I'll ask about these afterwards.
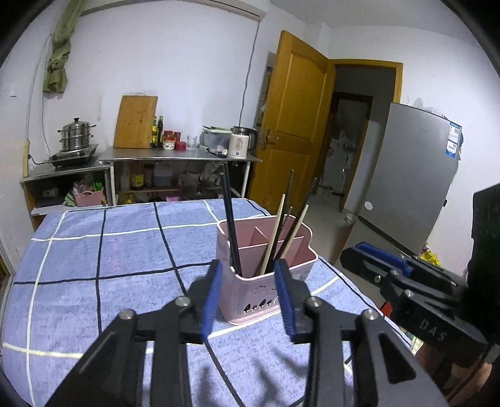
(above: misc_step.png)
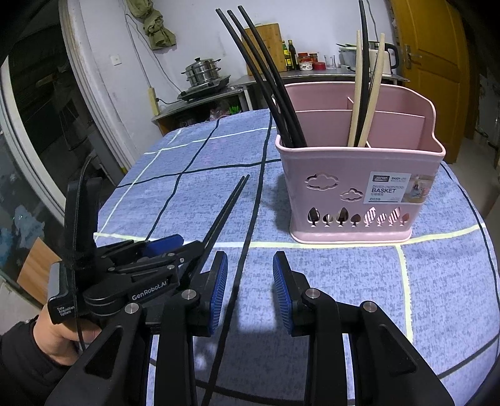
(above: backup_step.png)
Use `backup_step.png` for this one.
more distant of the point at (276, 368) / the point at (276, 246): The point at (276, 246).
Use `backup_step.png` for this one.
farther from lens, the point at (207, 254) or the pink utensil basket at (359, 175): The point at (207, 254).
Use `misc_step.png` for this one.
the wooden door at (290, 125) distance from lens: 1591 mm.
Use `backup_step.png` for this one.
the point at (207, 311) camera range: 67 mm.
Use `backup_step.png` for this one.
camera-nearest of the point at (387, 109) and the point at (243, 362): The point at (243, 362).
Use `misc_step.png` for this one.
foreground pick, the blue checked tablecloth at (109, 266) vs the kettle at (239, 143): The blue checked tablecloth.
